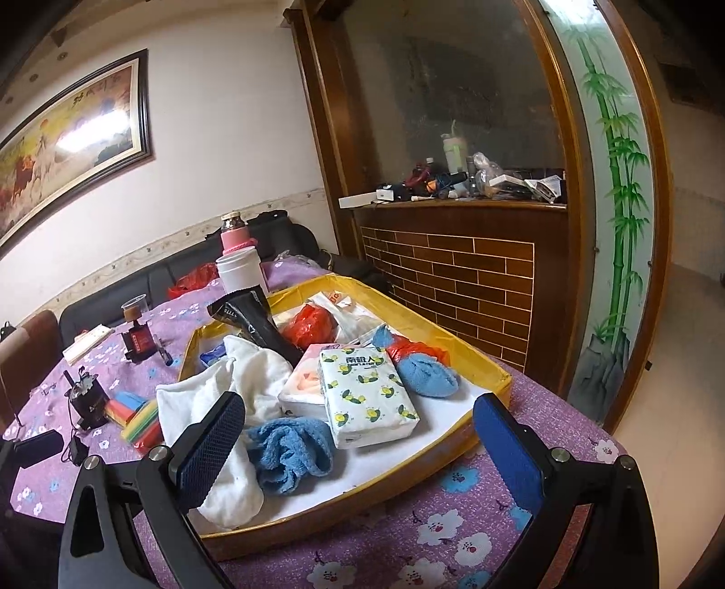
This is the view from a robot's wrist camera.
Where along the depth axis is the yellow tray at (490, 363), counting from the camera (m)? 0.163 m
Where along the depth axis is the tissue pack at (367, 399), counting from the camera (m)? 0.171 m
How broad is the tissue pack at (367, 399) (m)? 0.053 m
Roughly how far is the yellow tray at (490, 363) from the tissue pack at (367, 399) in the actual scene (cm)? 8.2 cm
